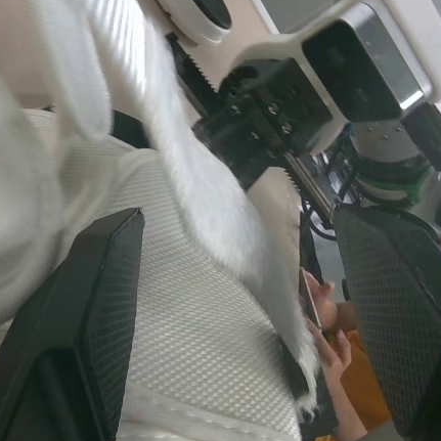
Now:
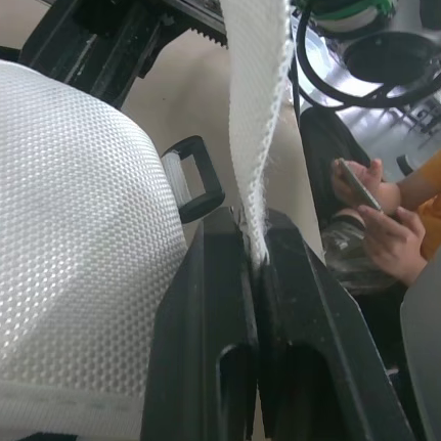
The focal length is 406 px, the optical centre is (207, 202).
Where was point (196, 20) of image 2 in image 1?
[305, 181]
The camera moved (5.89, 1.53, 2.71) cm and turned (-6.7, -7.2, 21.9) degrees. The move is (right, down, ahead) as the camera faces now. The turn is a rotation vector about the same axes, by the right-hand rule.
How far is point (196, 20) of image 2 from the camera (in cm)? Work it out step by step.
Match in image 1: (305, 181)
Lens distortion: small
Without the rotation = (305, 181) rotated by (6.7, 7.2, -21.9) degrees = (337, 85)
Shift in x = 337 − 196 = 141 px
Pixels from centre = 337 − 207 = 130 px
Depth = (focal length × move right − pixels from centre × move ahead) / shift = (406 × 5.89 − 130 × 2.71) / 141 = (2391.34 − 352.3) / 141 = 2039.04 / 141 = 14.5 cm
